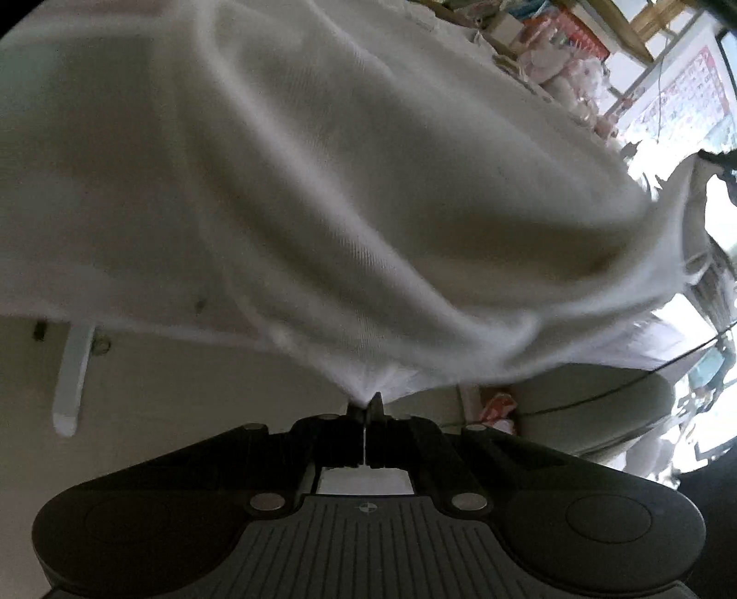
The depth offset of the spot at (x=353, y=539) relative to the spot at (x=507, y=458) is -0.024 m.
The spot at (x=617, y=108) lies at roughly 0.604 m from the camera.
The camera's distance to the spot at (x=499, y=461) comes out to 0.072 m.
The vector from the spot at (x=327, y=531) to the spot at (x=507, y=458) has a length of 0.046 m.
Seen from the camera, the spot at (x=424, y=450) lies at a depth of 0.081 m.
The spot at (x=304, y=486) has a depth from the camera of 0.066 m.
